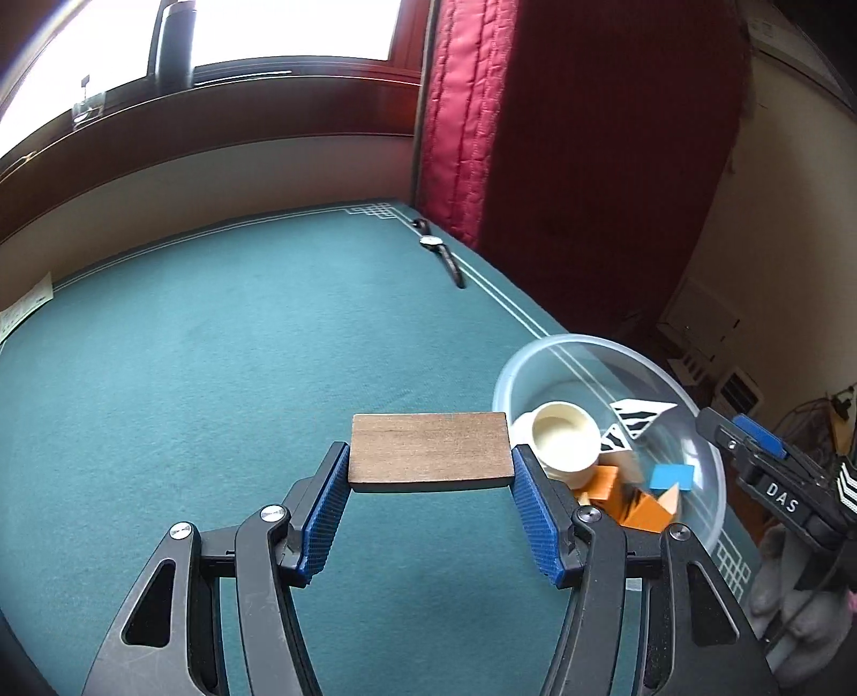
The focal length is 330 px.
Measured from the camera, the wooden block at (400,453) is 4 inches away.
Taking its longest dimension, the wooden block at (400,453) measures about 2 inches.
